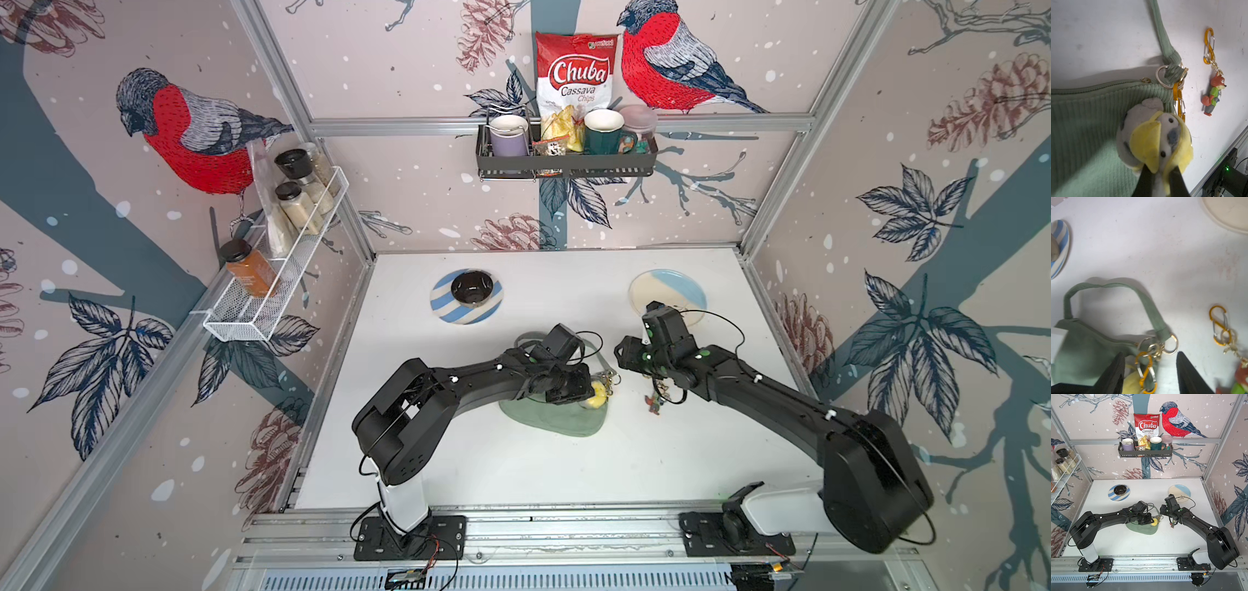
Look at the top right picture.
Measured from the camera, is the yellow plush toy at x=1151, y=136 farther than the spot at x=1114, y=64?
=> nope
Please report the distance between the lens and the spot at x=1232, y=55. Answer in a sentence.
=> Along the camera's viewing axis, the spot at x=1232, y=55 is 22.9 cm out.
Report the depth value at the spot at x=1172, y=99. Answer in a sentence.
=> The spot at x=1172, y=99 sits 12.6 cm from the camera.
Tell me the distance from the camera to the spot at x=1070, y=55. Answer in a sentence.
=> The depth of the spot at x=1070, y=55 is 8.9 cm.
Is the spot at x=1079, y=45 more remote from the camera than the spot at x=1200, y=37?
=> nope
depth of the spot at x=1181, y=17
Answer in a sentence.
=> Along the camera's viewing axis, the spot at x=1181, y=17 is 13.4 cm out.
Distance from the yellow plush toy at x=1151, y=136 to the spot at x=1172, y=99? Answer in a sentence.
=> The real-world distance between the spot at x=1172, y=99 and the yellow plush toy at x=1151, y=136 is approximately 6.0 cm.
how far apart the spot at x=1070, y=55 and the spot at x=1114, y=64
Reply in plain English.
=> Straight-line distance, the spot at x=1070, y=55 to the spot at x=1114, y=64: 3.1 cm.
